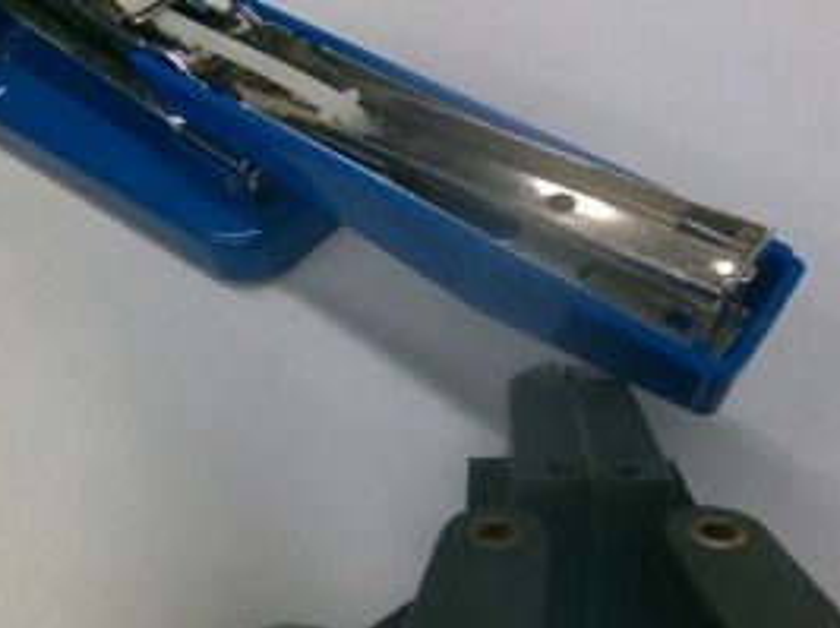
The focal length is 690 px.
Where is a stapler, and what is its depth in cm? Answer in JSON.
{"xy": [206, 115], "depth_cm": 11.8}
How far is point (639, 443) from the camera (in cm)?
8.1
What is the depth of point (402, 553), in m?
0.106
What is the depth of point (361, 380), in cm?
12.1
